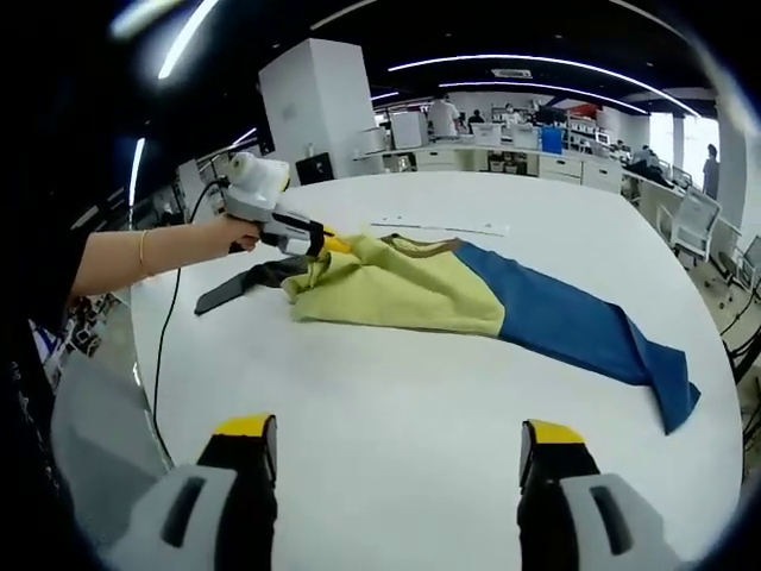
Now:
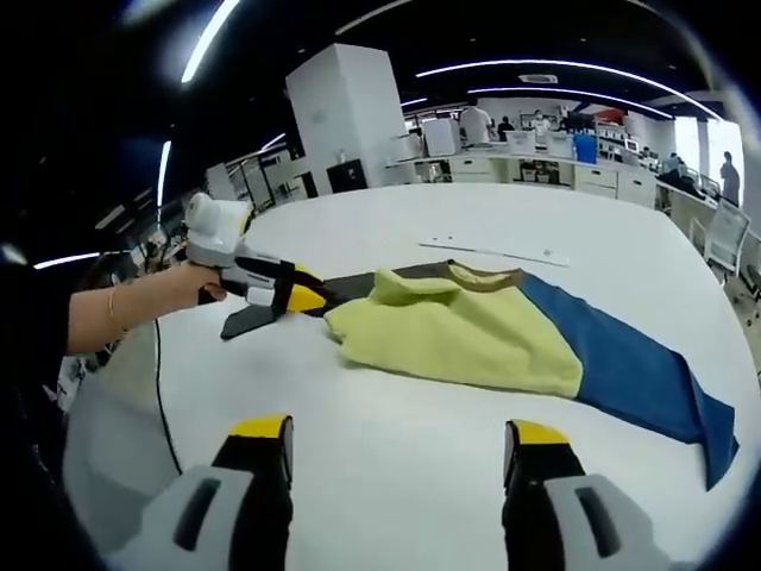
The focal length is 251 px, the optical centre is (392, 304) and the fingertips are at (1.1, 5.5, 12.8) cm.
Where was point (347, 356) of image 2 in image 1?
[301, 314]
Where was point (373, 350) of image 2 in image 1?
[323, 308]
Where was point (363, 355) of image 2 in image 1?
[314, 311]
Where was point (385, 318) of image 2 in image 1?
[334, 282]
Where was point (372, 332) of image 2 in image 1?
[322, 294]
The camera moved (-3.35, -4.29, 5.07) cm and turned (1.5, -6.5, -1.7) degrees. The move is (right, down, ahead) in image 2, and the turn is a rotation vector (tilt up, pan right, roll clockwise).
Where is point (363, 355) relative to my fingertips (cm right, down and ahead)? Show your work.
In image 1: (314, 311)
Lens distortion: small
Corrected for the turn = (314, 311) rotated by (-1.5, 6.5, 1.7) degrees = (344, 315)
Parallax in y = 315 - 355 = -40 px
Pixels from centre = 315 - 304 = 11 px
Depth = (focal length * move down - pixels from centre * move ahead) / parallax = (251 * (-4.29) - 11 * 5.07) / (-40) = (-1076.79 - 55.77) / (-40) = -1132.56 / (-40) = 28.3 cm
Right of the camera = (x - centre x) * depth / focal length = (363 - 392) * 28.3 / 251 = -3.3 cm
Down from the camera = (y - centre y) * depth / focal length = (355 - 304) * 28.3 / 251 = 5.8 cm
Offset = (right, down, depth) - fingertips = (-3.3, 5.8, 28.3) - (1.1, 5.5, 12.8) = (-4.4, 0.3, 15.5) cm
If I closed now, would that point be between the fingertips? no
